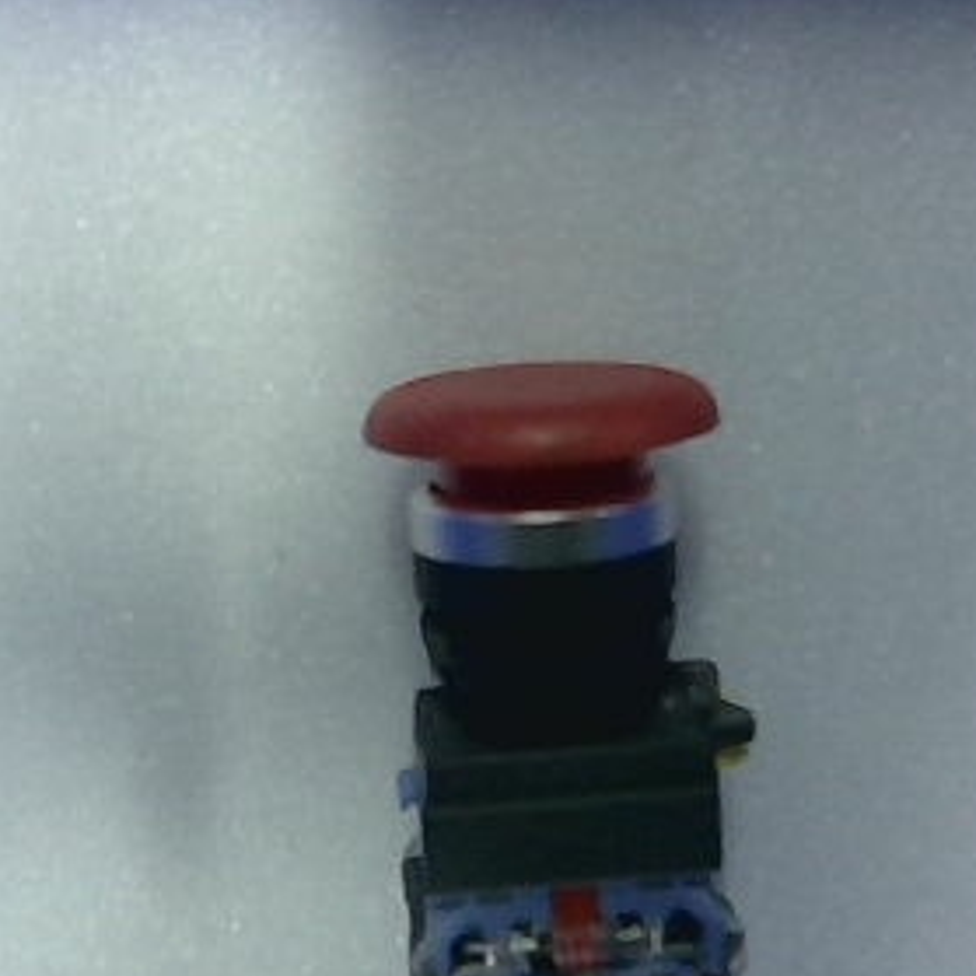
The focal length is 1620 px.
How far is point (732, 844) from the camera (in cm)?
20.7
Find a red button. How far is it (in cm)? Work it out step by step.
Pixel: (519, 439)
Endpoints: (365, 435), (697, 435)
Size in the image = 697 - 365 = 332 px
Physical size ~ 3.5 cm
Distance from the camera = focal length * physical size / size in the image = 1620 * 3.5 / 332 = 17.1 cm
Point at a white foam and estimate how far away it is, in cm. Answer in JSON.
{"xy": [120, 229], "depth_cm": 19.3}
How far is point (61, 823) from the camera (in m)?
0.20
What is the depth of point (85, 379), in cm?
19.6
